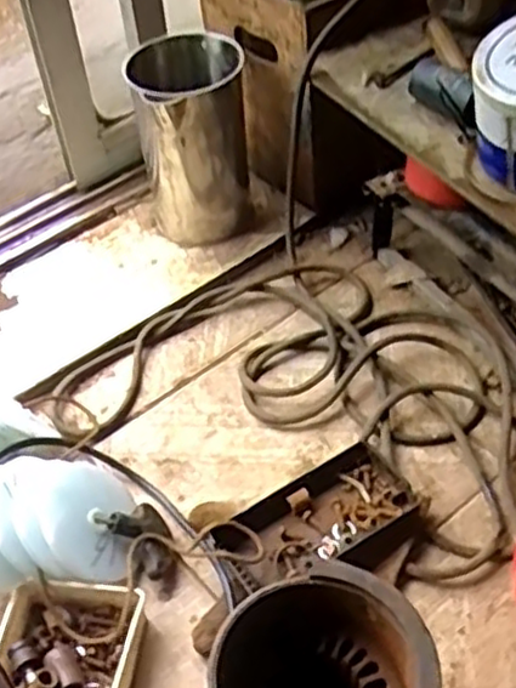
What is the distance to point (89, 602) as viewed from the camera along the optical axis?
2.292 ft

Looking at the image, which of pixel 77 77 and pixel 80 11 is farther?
pixel 80 11

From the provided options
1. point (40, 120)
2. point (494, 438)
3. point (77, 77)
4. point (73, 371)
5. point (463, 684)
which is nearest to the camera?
point (463, 684)

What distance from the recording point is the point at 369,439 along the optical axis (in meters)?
0.82

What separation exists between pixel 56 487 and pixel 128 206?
49.3cm

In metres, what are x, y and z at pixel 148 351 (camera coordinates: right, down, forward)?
(-0.124, 0.009, 0.939)

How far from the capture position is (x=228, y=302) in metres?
0.98

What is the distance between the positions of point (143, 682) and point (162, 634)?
4.6cm

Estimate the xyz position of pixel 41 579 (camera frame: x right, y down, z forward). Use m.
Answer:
(-0.188, 0.204, 0.698)

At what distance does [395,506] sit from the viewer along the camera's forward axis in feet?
2.47

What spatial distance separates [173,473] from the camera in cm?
82.0

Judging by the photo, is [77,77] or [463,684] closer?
[463,684]

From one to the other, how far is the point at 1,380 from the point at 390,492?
43.9 cm

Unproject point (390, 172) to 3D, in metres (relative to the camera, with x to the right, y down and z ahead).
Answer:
(0.143, -0.184, 0.918)

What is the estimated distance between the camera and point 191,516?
78.0 cm

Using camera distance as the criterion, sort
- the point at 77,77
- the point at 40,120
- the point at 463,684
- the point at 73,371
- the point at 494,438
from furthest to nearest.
the point at 40,120 → the point at 77,77 → the point at 73,371 → the point at 494,438 → the point at 463,684

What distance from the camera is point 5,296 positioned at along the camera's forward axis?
100.0 centimetres

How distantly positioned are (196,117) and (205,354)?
259 mm

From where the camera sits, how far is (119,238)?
1.07m

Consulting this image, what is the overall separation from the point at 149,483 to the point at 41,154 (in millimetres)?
569

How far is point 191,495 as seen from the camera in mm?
802

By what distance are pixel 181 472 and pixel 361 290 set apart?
0.33 m

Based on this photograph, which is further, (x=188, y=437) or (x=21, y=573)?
(x=188, y=437)
